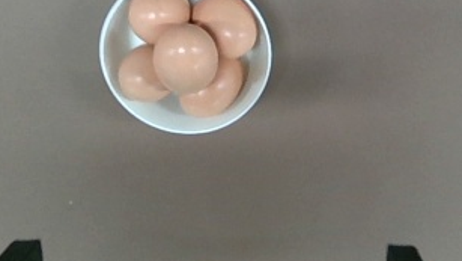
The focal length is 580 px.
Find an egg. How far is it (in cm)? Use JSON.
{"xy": [221, 12], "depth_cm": 39.6}
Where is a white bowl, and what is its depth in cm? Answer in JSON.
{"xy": [166, 116], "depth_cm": 42.6}
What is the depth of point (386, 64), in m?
0.457
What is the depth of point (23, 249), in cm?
14.1
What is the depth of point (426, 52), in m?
0.454
